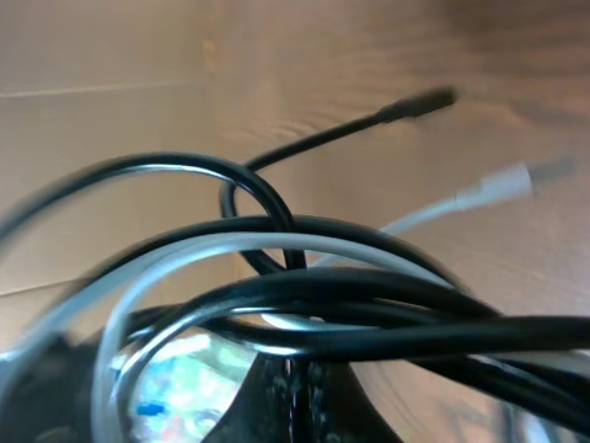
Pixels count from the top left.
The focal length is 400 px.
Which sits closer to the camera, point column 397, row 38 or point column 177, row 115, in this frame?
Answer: point column 397, row 38
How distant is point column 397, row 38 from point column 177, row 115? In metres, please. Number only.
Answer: 0.670
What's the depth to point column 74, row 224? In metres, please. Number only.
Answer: 0.813
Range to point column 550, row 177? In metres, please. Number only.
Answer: 0.197
